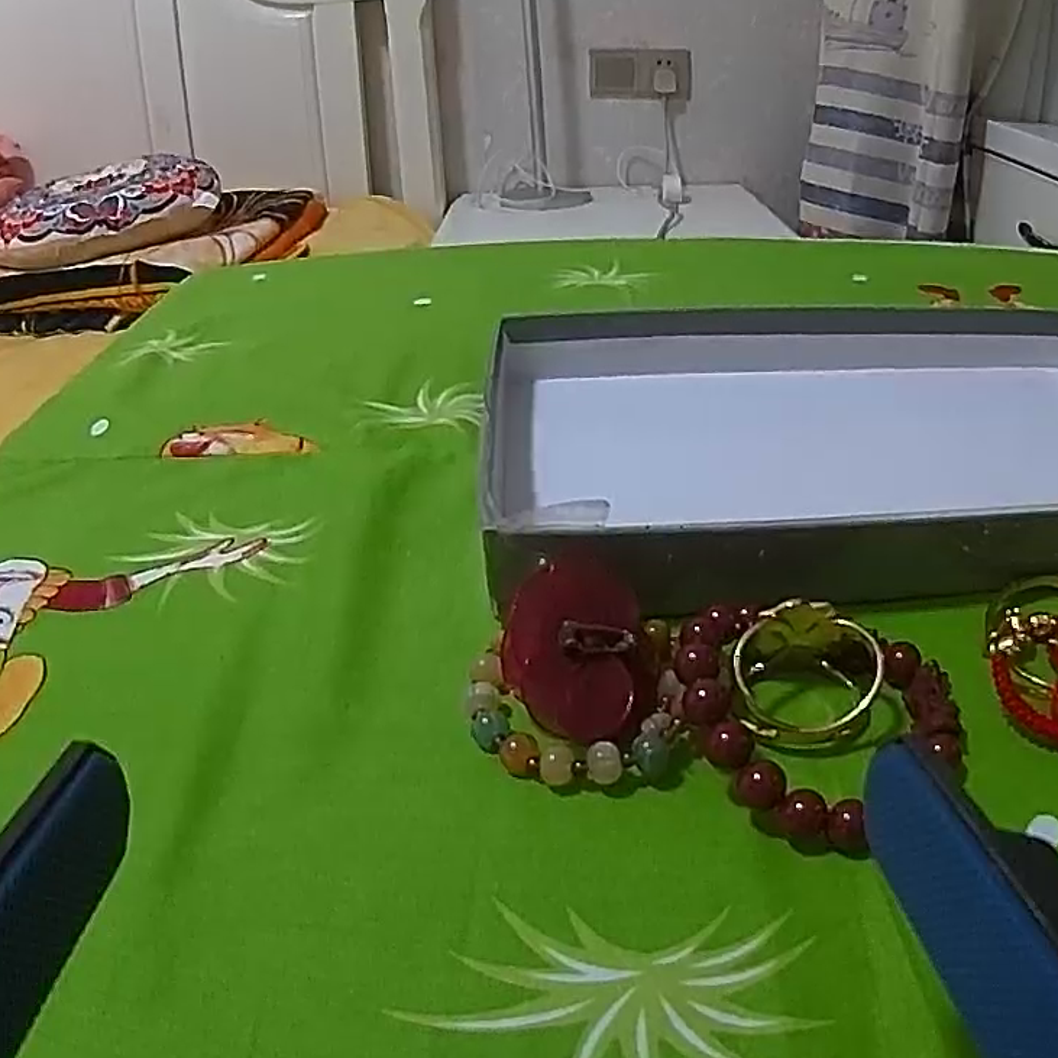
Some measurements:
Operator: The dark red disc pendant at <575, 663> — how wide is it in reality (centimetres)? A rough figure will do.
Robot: 4 centimetres
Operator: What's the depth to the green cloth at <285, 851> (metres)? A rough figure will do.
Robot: 0.20 metres
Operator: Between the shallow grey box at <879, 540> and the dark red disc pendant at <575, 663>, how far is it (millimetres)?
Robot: 99 millimetres
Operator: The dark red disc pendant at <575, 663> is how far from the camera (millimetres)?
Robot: 217 millimetres
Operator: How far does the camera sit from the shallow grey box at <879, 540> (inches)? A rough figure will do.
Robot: 10 inches
